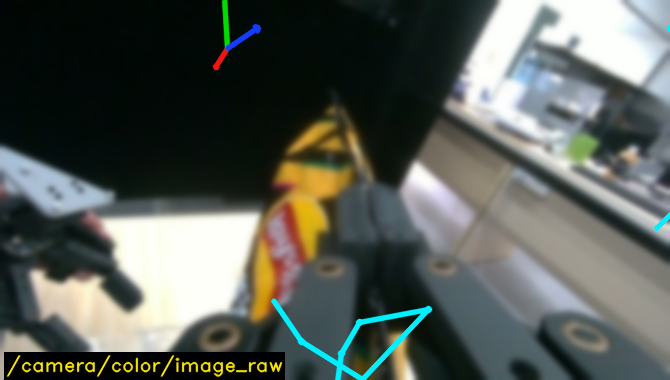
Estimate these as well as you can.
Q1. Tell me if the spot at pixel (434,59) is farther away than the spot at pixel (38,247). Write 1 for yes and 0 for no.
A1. 1

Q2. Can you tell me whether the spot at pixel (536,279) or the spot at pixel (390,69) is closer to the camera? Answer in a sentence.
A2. The spot at pixel (390,69) is nearer the lens.

